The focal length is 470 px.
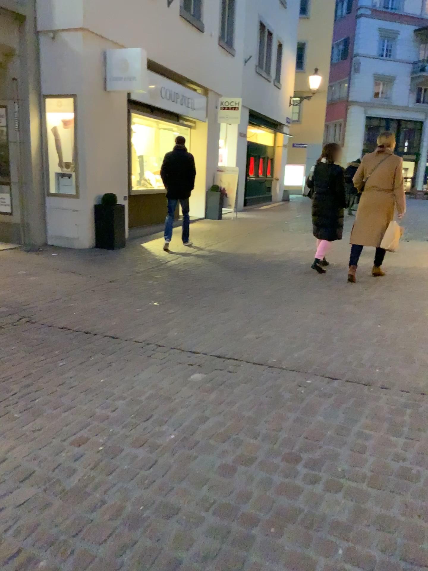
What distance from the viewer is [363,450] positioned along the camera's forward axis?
2.13 m

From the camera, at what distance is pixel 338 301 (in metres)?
4.56

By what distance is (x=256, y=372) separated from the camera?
3.02 metres

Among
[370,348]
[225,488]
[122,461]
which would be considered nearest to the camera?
[225,488]

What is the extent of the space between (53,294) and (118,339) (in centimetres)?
165

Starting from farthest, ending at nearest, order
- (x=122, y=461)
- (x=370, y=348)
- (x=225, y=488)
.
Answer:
1. (x=370, y=348)
2. (x=122, y=461)
3. (x=225, y=488)

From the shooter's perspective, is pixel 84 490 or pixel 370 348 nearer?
pixel 84 490

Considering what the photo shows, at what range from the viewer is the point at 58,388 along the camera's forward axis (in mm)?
2854

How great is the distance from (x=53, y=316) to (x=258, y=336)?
1899 millimetres

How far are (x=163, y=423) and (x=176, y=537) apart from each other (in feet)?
2.59

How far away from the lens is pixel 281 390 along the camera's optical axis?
109 inches

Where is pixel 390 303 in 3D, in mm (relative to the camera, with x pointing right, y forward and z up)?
(1645, 4379, -224)

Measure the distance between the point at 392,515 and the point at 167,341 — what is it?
215cm

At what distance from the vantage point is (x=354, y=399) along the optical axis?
103 inches

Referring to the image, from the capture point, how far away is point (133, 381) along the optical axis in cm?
292

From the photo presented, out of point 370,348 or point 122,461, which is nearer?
point 122,461

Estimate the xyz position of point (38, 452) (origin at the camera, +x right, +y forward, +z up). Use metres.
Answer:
(-0.82, 2.20, -0.81)

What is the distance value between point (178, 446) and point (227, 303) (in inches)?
96.6

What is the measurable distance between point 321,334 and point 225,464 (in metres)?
1.82

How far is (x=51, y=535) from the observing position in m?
1.69

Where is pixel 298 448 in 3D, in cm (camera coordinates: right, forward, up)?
(39, 217, -78)

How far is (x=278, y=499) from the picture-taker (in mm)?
1840
